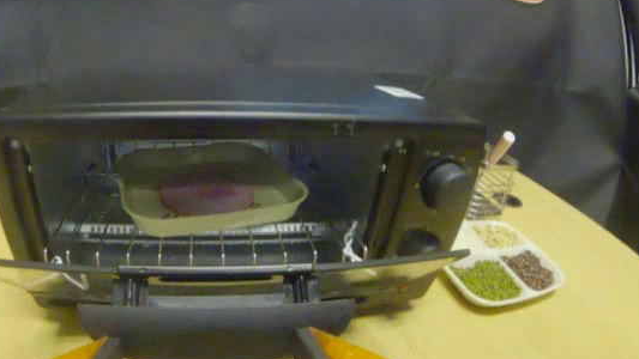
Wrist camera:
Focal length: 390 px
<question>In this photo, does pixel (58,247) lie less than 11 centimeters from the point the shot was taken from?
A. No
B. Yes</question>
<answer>A</answer>
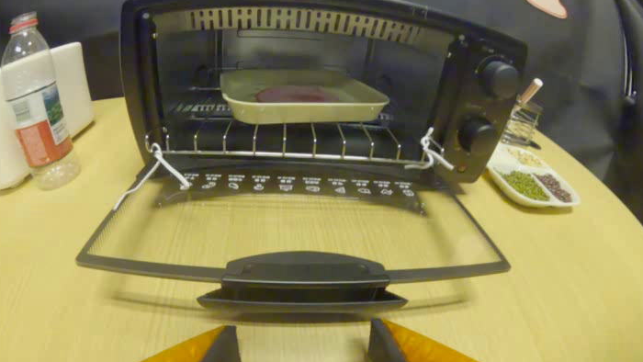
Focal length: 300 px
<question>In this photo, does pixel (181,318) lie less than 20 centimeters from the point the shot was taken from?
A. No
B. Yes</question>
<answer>B</answer>
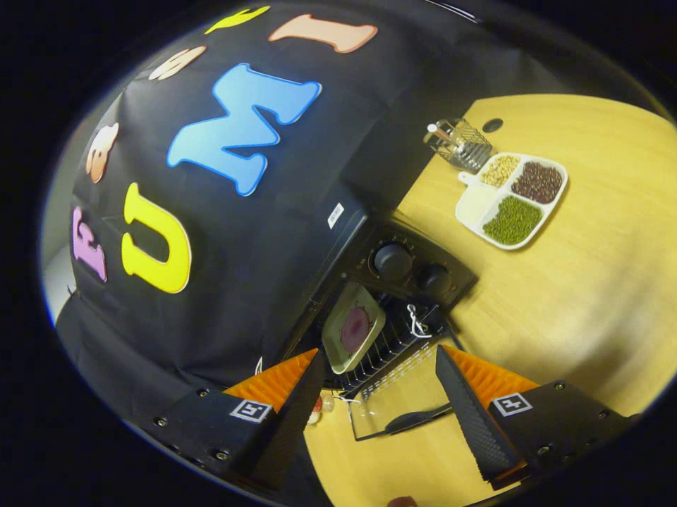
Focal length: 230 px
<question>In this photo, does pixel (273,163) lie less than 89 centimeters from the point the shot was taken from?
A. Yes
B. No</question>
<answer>A</answer>
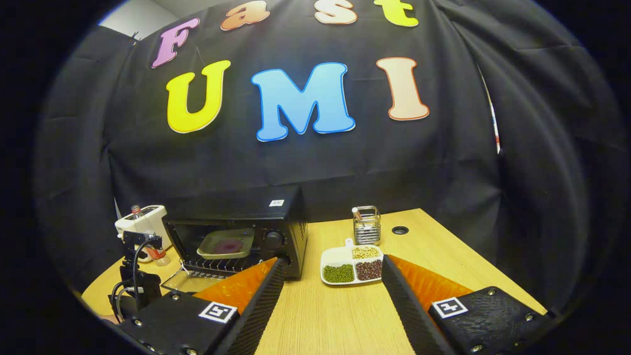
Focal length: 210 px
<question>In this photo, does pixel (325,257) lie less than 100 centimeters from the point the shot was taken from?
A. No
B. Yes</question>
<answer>B</answer>
